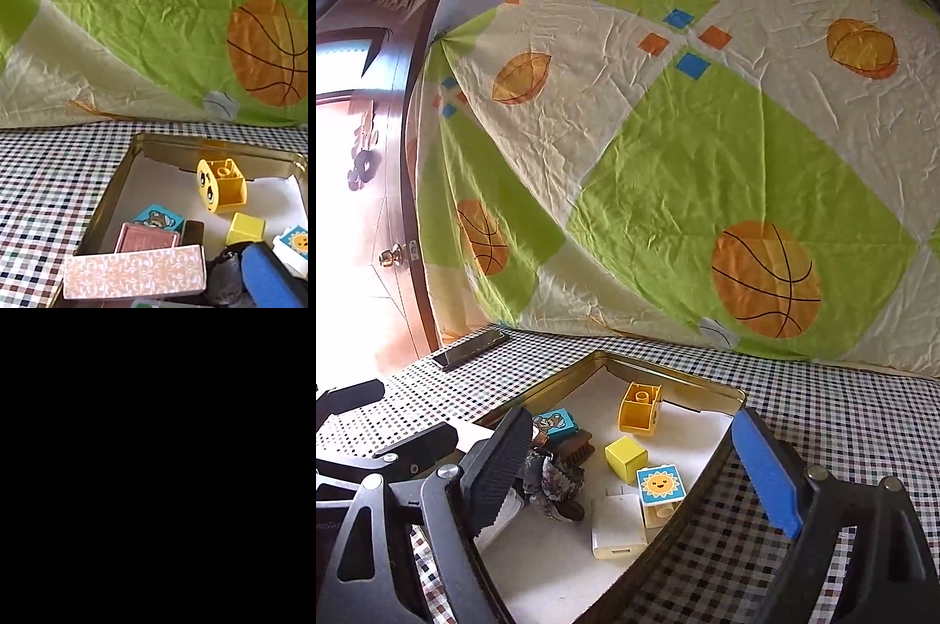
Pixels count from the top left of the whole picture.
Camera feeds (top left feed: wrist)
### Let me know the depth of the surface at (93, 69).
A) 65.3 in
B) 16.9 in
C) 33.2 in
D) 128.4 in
B

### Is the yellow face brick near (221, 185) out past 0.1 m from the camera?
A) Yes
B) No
A

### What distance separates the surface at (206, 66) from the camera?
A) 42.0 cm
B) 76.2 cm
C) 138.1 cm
A

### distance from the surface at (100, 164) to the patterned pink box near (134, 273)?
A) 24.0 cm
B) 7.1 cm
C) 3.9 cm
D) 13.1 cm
A

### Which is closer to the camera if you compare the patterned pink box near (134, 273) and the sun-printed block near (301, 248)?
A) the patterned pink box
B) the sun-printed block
A

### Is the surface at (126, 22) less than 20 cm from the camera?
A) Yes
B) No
B

